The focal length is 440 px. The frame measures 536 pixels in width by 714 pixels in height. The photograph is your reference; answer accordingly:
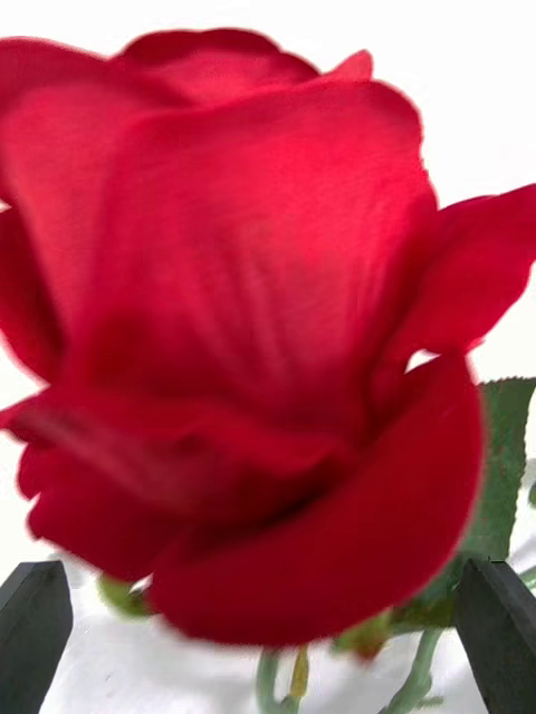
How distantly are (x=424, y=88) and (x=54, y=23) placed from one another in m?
0.09

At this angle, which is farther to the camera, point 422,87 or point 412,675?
point 412,675

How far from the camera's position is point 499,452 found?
126 millimetres

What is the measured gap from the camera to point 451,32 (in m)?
0.11

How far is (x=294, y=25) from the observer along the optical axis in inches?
3.93

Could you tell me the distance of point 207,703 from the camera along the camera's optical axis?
127mm

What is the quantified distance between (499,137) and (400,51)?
1.40 inches

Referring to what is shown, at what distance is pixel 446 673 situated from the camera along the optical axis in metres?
0.15

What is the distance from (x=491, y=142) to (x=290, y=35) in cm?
6.0

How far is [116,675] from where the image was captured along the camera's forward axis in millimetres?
119

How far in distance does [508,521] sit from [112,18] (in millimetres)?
156

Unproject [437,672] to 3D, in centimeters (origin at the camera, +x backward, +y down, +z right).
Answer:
(-14.6, 10.7, 5.8)

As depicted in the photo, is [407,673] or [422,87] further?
[407,673]

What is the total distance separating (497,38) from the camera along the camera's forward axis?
11.2 centimetres

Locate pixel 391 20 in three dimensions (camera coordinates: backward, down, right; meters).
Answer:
(-0.105, -0.082, 0.030)

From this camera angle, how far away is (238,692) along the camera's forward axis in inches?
5.07

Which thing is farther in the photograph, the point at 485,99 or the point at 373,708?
the point at 373,708

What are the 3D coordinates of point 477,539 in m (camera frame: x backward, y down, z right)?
(-0.114, 0.048, 0.056)

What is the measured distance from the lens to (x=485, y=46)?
0.11 m

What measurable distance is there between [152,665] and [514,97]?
18.4 cm
